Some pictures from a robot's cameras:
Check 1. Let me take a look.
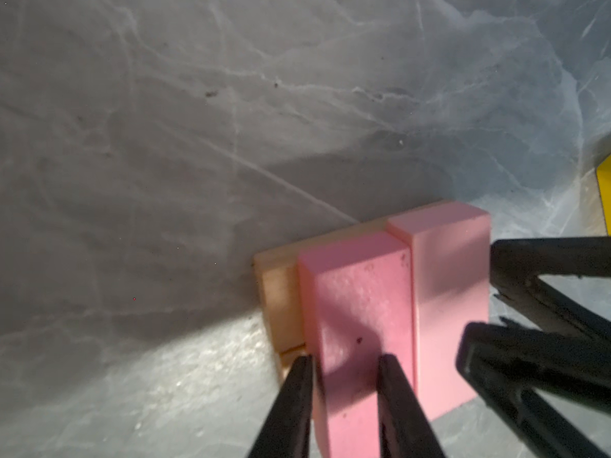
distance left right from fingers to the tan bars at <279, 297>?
left: 0.7 in
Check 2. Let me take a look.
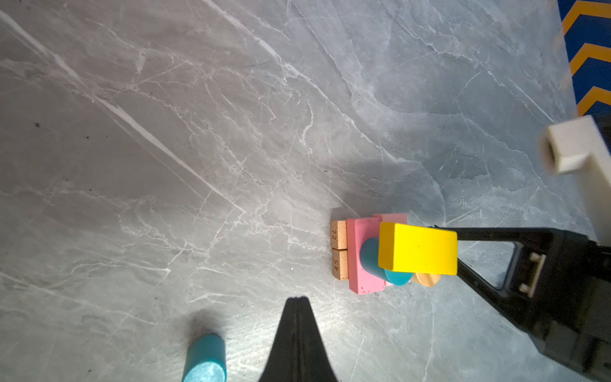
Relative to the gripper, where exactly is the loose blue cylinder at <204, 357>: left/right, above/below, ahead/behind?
left: 2.5 in, down: 3.0 in, forward: 0.8 in
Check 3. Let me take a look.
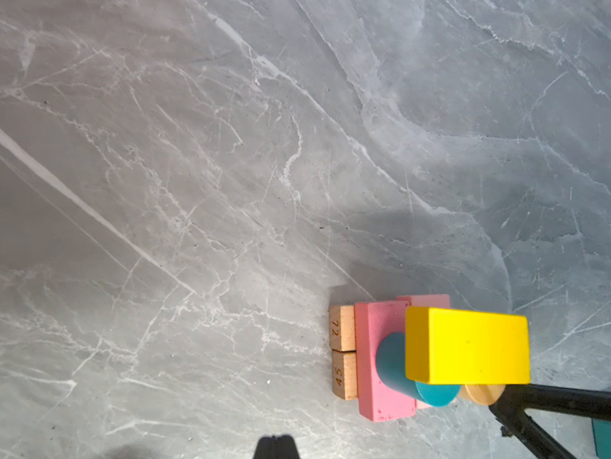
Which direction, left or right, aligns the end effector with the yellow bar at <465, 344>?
right
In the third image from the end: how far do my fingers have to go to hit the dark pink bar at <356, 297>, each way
right: 0.1 in, up: 0.8 in, forward: 0.2 in
